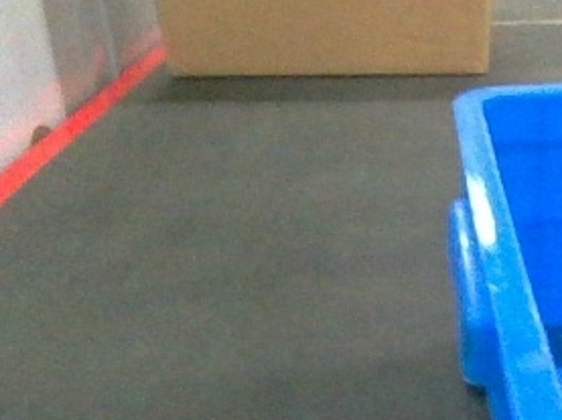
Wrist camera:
Query: Quick check: how far is the point at 120,289 from the dark worktop at 252,309 in inches? No need to be exact.
Result: 5 inches
Query: Tell me the distance between the camera and the point at 102,376. Answer in inches. No need to be exact.
Result: 22 inches
Query: What depth does the camera see the dark worktop at 252,309 at in inches? No need to be exact.
Result: 25 inches
